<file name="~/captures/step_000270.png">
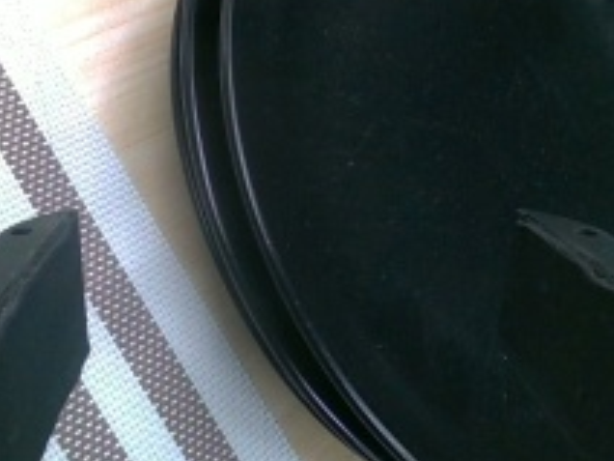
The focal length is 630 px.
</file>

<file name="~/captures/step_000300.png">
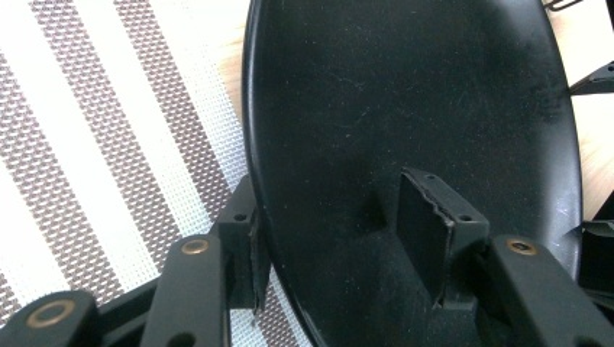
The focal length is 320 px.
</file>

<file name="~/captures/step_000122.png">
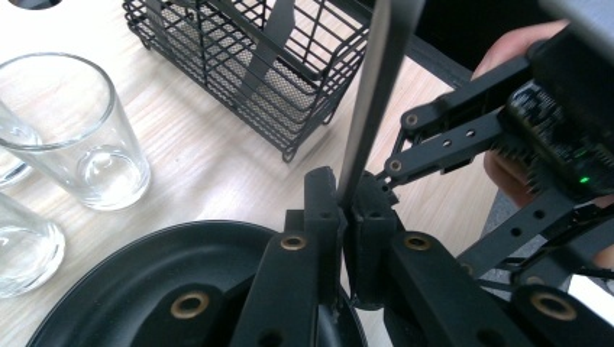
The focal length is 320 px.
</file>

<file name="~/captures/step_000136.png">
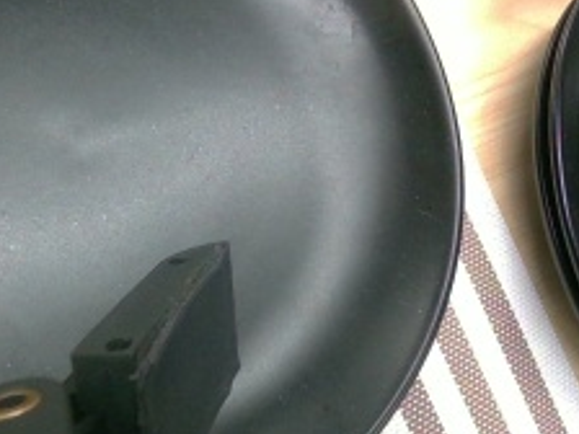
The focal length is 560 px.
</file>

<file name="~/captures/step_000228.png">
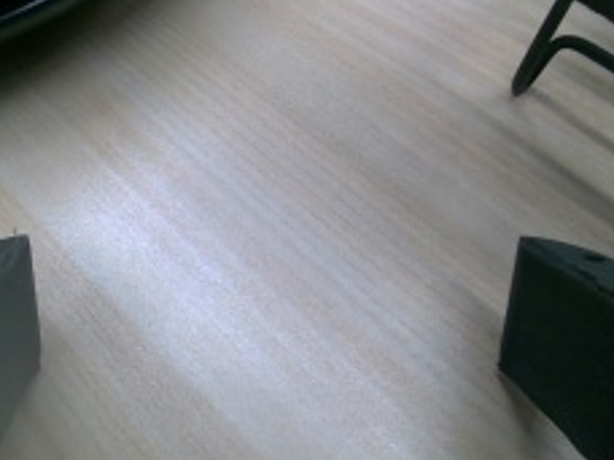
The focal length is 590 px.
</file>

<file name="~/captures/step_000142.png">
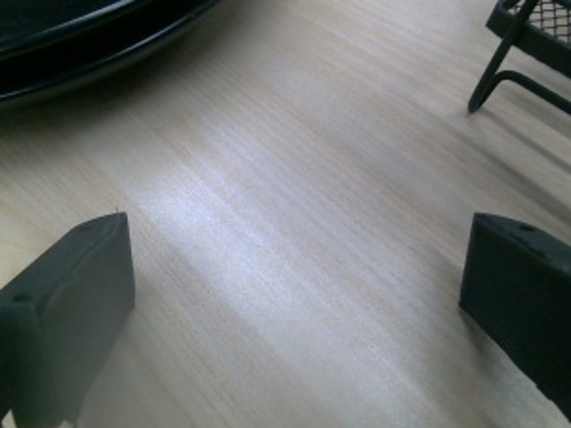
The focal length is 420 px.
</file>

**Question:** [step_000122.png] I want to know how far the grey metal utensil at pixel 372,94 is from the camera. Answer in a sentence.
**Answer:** The camera depth at the grey metal utensil at pixel 372,94 is 2.2 inches.

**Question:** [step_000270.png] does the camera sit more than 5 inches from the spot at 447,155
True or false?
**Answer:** true

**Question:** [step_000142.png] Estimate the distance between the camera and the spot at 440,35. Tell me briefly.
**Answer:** The spot at 440,35 sits 5.9 inches from the camera.

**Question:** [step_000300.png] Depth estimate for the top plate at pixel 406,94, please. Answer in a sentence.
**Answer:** The range from the camera to the top plate at pixel 406,94 is 5.1 inches.

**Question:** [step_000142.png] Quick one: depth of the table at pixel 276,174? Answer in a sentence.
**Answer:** The estimated depth of the table at pixel 276,174 from the camera is 4.7 inches.

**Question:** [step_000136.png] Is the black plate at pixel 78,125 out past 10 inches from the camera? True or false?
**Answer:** false

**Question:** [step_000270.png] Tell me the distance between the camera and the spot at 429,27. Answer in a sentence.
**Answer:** Along the camera's viewing axis, the spot at 429,27 is 8.2 inches out.

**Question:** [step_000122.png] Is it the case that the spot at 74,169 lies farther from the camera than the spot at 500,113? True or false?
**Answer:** true

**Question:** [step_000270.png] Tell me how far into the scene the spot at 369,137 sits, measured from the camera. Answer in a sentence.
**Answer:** From the lens, the spot at 369,137 is about 7.3 inches away.

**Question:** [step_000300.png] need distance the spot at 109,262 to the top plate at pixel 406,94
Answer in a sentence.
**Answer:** The top plate at pixel 406,94 lies at a distance from the spot at 109,262 of about 4.9 inches.

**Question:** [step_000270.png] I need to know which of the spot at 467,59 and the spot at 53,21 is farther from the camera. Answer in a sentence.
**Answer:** Measured from the camera, the farther of the spot at 467,59 and the spot at 53,21 is the spot at 467,59.

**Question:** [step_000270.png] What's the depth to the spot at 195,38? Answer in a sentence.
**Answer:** The estimated depth of the spot at 195,38 from the camera is 4.9 inches.

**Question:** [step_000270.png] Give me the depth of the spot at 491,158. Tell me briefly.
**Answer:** The spot at 491,158 sits 8.3 inches from the camera.

